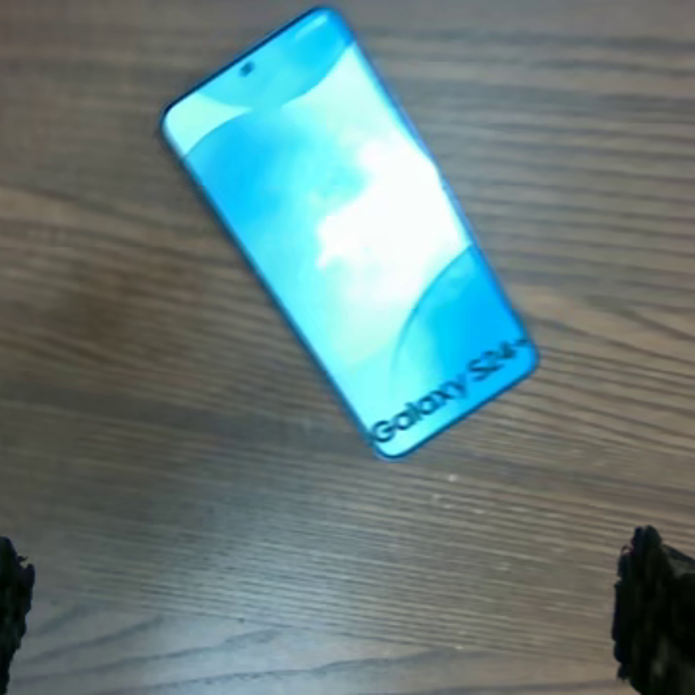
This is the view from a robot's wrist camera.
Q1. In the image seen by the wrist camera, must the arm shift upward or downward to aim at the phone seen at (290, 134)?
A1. Up.

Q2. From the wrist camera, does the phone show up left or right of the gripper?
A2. Left.

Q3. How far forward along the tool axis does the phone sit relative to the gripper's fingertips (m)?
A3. About 0.163 metres.

